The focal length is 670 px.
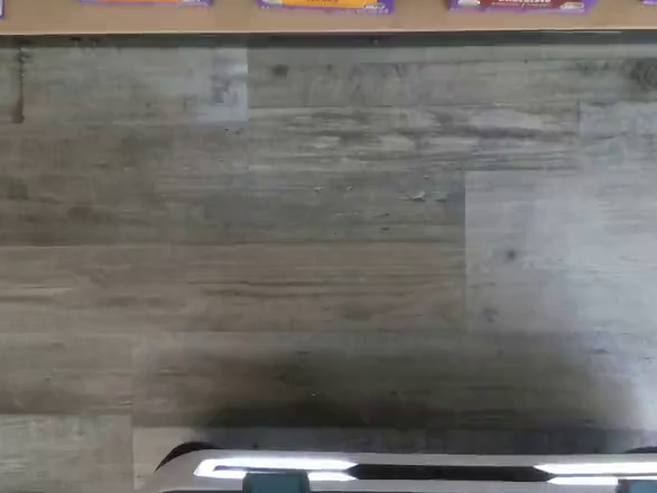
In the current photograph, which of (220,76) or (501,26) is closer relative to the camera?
(501,26)

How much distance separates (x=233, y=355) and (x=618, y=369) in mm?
439

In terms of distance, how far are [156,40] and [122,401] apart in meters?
0.42

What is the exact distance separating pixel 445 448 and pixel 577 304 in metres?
0.22

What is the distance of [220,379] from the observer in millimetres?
789

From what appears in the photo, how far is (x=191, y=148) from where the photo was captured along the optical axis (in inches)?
31.05

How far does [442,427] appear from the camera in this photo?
0.77m

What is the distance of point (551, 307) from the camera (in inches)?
30.20

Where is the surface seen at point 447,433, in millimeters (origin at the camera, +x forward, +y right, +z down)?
(774, 138, 215)

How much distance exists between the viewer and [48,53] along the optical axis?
2.613 ft

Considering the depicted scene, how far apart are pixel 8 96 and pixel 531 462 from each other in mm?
689

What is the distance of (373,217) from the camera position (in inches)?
30.60

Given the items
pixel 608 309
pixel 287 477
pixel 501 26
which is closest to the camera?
pixel 287 477

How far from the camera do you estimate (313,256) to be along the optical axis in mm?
782

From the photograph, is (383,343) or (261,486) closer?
(261,486)

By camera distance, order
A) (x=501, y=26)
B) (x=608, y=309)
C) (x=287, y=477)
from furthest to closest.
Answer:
(x=608, y=309), (x=501, y=26), (x=287, y=477)

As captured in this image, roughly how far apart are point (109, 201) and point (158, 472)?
37.9cm

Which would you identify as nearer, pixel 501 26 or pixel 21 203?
pixel 501 26

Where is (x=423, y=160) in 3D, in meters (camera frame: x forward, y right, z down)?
(0.774, 0.108, -0.098)

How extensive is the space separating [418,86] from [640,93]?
0.24 meters

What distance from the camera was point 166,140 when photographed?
0.79 metres

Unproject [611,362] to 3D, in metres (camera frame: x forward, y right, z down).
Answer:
(0.764, 0.320, 0.131)

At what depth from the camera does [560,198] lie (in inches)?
30.16
